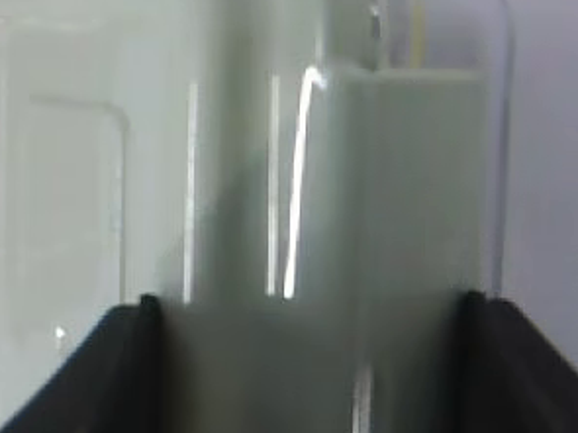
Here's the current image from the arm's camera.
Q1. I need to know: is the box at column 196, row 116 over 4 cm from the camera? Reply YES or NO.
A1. YES

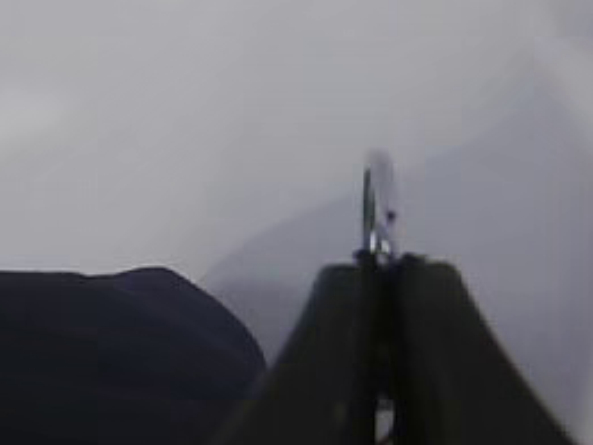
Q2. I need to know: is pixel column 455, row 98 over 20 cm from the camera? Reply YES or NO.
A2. YES

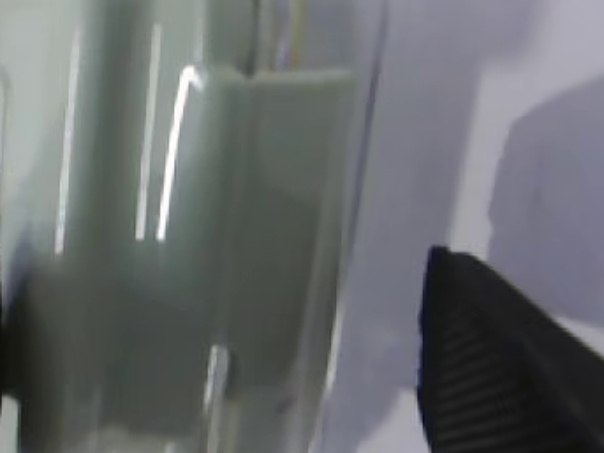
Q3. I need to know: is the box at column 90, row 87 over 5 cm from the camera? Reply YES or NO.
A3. YES

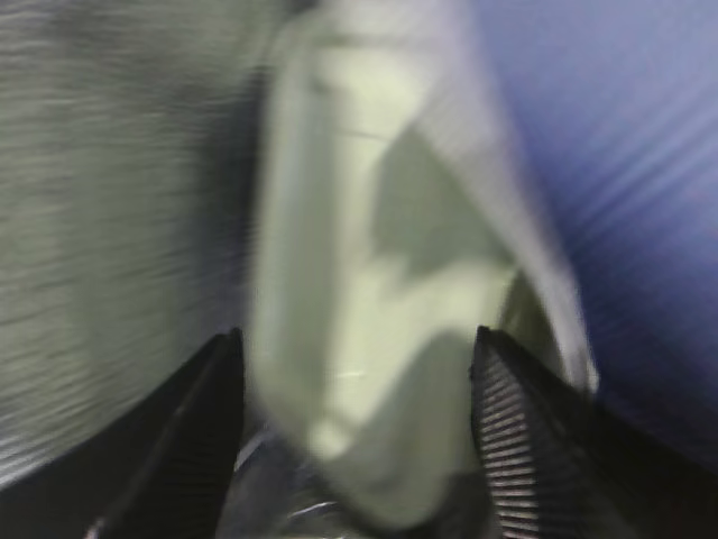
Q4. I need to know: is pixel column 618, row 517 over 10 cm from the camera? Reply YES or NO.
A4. NO

